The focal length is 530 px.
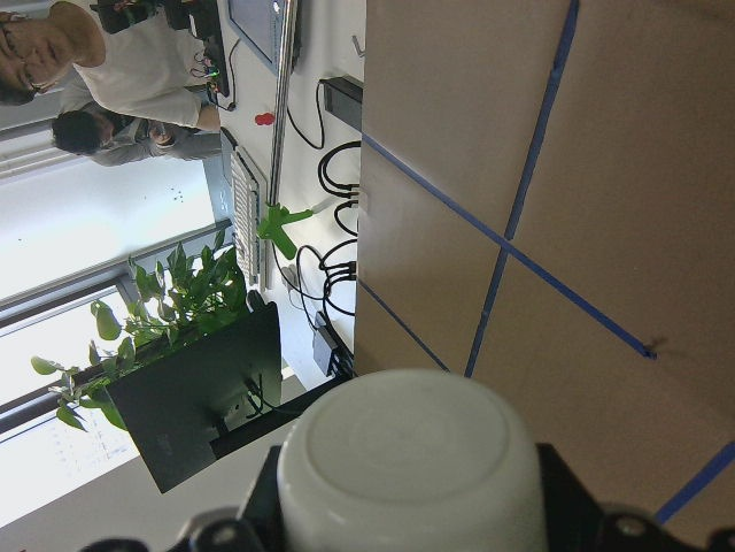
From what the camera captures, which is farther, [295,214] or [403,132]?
[295,214]

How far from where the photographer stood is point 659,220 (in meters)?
0.37

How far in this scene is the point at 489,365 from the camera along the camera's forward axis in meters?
0.61

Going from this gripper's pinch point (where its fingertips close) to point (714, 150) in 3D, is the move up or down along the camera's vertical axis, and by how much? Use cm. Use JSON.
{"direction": "up", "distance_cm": 13.4}

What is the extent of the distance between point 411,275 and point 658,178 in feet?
1.16

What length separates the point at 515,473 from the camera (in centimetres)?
10.7

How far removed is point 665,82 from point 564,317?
220mm

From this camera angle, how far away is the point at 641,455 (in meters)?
0.47

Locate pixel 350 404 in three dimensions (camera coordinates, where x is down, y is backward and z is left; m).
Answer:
(0.031, -0.127, 0.005)

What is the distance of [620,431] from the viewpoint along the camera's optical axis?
482mm

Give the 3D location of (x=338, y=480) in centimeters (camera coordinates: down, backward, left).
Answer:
(4.1, -10.7, 0.6)

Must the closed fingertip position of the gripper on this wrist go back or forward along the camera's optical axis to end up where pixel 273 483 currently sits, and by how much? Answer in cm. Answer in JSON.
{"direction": "back", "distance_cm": 3.2}

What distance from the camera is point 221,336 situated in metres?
0.94

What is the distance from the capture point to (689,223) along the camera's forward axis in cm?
35.5

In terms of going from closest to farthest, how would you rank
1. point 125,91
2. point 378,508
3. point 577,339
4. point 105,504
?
point 378,508
point 577,339
point 125,91
point 105,504

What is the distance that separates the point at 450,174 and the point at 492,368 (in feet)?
0.74

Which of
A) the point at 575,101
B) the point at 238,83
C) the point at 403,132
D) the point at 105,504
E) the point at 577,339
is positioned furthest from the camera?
the point at 105,504

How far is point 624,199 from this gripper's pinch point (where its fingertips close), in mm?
308

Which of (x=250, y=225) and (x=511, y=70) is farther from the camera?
(x=250, y=225)

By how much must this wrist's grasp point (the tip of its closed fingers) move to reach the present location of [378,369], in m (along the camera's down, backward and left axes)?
(0.097, -0.721, -0.002)

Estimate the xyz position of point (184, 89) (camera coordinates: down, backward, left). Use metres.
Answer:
(-0.519, -1.483, 0.515)

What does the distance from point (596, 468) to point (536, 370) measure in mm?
110

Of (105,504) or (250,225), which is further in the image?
(105,504)

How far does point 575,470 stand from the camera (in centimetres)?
55.8

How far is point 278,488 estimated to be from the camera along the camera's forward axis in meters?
0.12

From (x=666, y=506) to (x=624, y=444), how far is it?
0.203 feet

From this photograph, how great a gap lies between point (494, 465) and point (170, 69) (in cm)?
153.0
